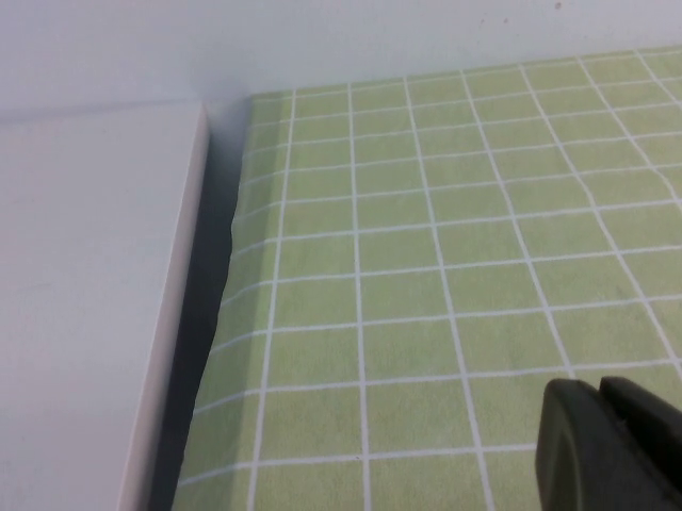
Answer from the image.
Input: Would you say the white panel located at [86, 299] is behind the spot at pixel [149, 98], depth-wise, from the camera's view?
Output: No
Input: Please compare the spot at pixel [369, 386] and the spot at pixel [654, 97] and say which is nearer to the camera.
Output: The spot at pixel [369, 386]
Input: Distance of the spot at pixel [232, 201] from the lens? Use cm.
Output: 71.3 cm
Input: If you measured from the camera, would the spot at pixel [249, 312] or the spot at pixel [573, 429] be closer?
Output: The spot at pixel [573, 429]
Input: depth of the spot at pixel [640, 112]
Use cm.
Output: 51.5 cm
Input: Estimate how far the spot at pixel [149, 98] lies from the spot at pixel [573, 429] in the physical scene. Use cm.
Output: 61.2 cm
